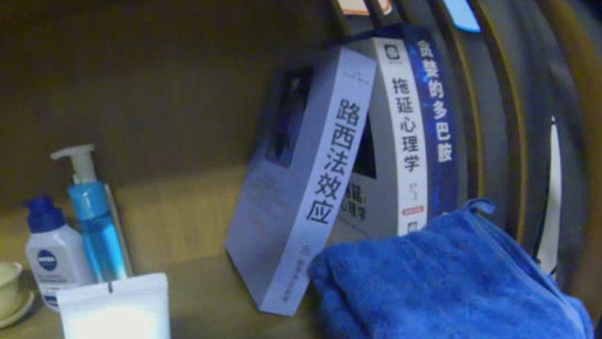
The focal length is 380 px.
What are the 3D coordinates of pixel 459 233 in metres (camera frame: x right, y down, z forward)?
(0.133, 0.046, 0.291)

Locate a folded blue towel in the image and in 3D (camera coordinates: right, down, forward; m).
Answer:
[446,330], at (0.092, 0.091, 0.192)

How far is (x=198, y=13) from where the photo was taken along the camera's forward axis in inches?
16.31

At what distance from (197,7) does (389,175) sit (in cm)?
29.9

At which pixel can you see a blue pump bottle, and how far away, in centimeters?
[97,225], 32.3 centimeters

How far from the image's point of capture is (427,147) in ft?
1.067

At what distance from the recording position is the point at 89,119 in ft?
1.235

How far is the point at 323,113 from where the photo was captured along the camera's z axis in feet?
0.984

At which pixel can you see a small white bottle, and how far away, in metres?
(58, 263), 0.291 metres

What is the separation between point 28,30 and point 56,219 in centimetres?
26.3

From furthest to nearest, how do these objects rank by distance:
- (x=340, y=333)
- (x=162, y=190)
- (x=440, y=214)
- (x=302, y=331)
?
(x=162, y=190) > (x=440, y=214) > (x=302, y=331) > (x=340, y=333)

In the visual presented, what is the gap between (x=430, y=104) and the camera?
0.320m

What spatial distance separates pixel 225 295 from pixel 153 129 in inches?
8.76

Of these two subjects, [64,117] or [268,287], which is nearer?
[268,287]

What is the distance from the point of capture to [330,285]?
0.872 ft

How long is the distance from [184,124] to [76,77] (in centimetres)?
13.7

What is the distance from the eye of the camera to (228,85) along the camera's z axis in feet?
1.434

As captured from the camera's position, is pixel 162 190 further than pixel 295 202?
Yes

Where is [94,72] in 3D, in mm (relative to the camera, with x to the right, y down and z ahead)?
(-211, -136, 374)

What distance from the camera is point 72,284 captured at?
0.976 feet
